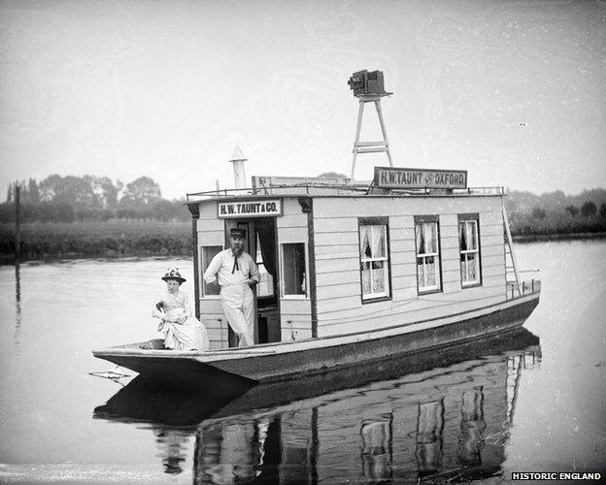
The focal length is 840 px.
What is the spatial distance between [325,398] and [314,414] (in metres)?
0.82

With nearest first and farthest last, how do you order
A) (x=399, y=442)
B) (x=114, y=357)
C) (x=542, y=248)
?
(x=399, y=442)
(x=114, y=357)
(x=542, y=248)

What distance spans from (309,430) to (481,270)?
270 inches

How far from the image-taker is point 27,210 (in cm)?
4753

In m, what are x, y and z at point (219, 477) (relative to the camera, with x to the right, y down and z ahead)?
(-0.80, 2.26, 8.03)

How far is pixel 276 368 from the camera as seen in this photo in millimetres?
11578

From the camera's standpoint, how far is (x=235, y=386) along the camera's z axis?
459 inches

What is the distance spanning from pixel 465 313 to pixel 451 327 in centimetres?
51

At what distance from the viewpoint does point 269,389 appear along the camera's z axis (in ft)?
37.8

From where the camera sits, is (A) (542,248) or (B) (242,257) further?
(A) (542,248)

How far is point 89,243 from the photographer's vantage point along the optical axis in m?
46.2

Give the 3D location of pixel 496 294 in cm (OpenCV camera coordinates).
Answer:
(372, 100, 1605)

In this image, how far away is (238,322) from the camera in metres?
12.1

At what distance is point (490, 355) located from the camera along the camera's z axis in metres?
14.4

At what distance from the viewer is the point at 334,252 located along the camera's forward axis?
40.4 ft

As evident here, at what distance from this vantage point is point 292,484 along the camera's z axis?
7.77 meters

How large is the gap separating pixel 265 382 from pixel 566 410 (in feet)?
13.1

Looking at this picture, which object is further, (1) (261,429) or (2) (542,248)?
(2) (542,248)

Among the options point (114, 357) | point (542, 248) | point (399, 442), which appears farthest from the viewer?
point (542, 248)

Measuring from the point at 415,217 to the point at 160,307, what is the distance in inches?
182

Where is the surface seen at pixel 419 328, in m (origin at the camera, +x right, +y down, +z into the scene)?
(1.92, 1.42, 13.82)

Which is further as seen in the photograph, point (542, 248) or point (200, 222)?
point (542, 248)

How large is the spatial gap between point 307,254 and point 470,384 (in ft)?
9.83
